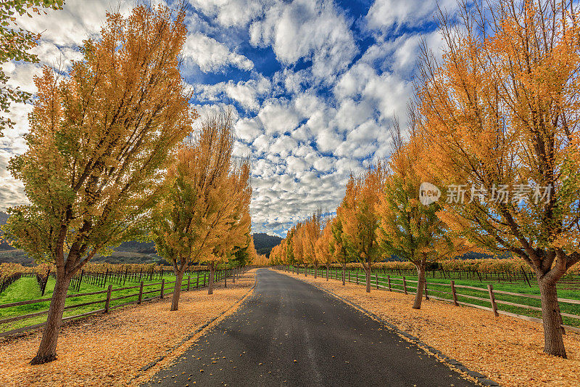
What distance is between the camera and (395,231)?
12.1m

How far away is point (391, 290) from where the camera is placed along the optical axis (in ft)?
61.5

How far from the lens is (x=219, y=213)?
14266mm

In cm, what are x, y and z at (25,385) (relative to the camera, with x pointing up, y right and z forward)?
(-360, -497, 407)

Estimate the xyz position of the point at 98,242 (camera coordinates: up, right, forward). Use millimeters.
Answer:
(-1339, -5266, 5969)

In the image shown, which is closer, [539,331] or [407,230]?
[539,331]

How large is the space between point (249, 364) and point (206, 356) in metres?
1.25

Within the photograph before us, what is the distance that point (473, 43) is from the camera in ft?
22.1

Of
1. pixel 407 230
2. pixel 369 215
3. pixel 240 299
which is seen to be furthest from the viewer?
pixel 369 215

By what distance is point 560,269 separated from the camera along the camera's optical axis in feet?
17.4

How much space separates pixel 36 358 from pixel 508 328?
14427mm

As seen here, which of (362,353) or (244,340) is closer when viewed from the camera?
(362,353)

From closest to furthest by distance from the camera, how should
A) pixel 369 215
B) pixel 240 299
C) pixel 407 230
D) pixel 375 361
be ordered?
1. pixel 375 361
2. pixel 407 230
3. pixel 240 299
4. pixel 369 215

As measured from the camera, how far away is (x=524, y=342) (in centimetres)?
651

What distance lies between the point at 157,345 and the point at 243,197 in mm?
15848

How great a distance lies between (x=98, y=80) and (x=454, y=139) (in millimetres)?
10273

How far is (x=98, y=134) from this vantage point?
583 centimetres

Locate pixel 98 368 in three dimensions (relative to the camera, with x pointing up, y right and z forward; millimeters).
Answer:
(-3930, -4297, 4871)

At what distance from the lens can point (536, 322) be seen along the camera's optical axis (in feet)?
28.7

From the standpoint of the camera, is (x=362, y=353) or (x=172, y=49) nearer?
(x=362, y=353)

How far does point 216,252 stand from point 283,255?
49475mm

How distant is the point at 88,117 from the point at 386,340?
10.8 m

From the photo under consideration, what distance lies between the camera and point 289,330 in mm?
7773
